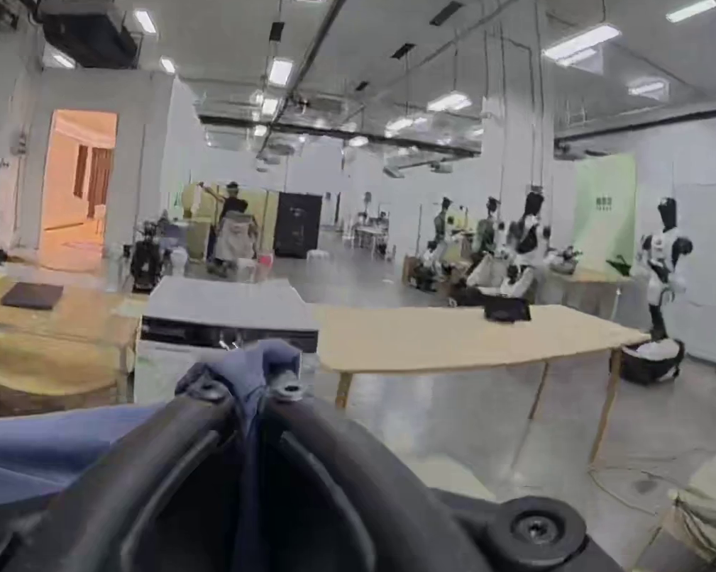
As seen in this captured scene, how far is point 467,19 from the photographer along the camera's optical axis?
637.8 cm

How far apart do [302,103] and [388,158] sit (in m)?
2.04

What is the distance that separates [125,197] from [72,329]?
496.5 centimetres

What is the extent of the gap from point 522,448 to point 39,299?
2.52 m

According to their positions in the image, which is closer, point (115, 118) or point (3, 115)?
point (3, 115)

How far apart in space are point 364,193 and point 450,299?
334.4 centimetres

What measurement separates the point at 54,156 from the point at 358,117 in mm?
6004

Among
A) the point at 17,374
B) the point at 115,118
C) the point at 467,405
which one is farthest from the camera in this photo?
the point at 115,118

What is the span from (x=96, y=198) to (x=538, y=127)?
725.3cm

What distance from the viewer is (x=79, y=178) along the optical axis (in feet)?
16.51

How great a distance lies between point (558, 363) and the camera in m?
3.60

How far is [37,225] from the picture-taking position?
472.8cm

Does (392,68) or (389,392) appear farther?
(392,68)

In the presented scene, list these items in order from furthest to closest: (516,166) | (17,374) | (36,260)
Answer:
(516,166)
(36,260)
(17,374)

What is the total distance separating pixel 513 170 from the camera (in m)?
6.08

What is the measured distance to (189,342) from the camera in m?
1.17

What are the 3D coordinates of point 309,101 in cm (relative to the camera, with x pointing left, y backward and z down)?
(84.4, -729.8, -358.5)

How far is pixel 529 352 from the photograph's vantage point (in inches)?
63.23

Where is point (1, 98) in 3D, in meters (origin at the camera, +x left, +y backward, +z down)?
(4.841, -3.560, -2.420)

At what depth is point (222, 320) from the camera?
1204 mm

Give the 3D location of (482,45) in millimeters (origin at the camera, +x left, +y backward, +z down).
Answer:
(-2503, -6271, -4084)

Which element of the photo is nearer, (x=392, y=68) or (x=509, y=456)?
(x=509, y=456)

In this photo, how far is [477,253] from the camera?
5416 mm
